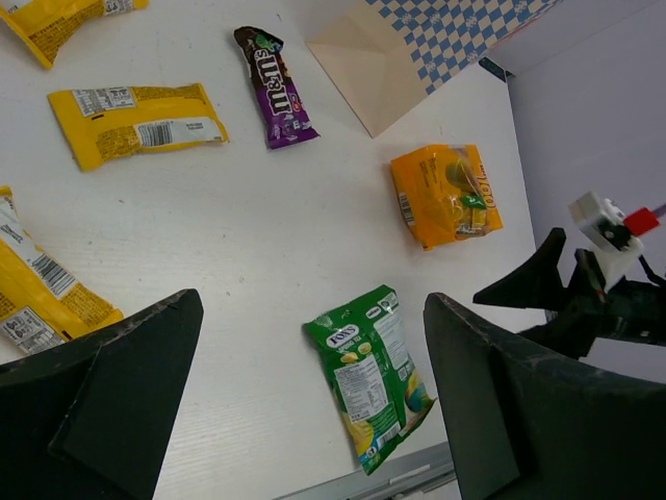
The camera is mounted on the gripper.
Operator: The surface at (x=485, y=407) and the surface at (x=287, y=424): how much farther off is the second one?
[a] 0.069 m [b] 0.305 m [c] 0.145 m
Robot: b
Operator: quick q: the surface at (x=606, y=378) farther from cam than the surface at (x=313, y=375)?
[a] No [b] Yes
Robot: a
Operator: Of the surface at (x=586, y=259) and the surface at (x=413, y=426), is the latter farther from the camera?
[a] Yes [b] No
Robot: a
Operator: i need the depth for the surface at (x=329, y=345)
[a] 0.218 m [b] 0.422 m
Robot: b
